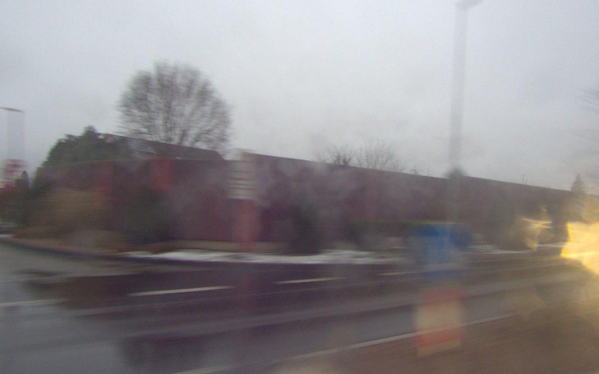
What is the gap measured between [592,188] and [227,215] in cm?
952

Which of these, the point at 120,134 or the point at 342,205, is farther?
the point at 120,134

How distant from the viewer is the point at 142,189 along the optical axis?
12487mm

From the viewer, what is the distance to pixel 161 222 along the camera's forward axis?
12345 millimetres

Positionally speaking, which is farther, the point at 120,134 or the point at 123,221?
the point at 120,134

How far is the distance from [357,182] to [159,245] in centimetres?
830

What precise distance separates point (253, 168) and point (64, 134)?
45091 millimetres

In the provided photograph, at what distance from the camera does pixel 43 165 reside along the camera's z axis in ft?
63.6

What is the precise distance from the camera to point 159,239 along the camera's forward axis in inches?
469

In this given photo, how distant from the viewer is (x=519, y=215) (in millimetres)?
23549

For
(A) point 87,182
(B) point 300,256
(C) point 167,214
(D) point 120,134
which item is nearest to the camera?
(B) point 300,256

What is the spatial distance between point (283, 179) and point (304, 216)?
1961mm

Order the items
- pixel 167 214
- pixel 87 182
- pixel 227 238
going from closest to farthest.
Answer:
1. pixel 167 214
2. pixel 227 238
3. pixel 87 182

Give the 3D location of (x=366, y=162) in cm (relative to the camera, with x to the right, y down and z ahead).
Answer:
(272, -96, 1731)

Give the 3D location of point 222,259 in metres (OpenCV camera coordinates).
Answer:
(-2.03, 1.85, 10.76)

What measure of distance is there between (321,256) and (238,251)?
244 centimetres

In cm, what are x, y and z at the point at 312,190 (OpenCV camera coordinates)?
(46, 13, 1527)

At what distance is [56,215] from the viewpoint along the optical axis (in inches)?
552

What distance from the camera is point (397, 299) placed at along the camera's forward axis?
1420cm

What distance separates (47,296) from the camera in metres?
13.7

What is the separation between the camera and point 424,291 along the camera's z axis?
1379 centimetres

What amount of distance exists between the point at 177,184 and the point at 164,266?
13.7 ft

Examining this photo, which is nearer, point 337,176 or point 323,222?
point 323,222
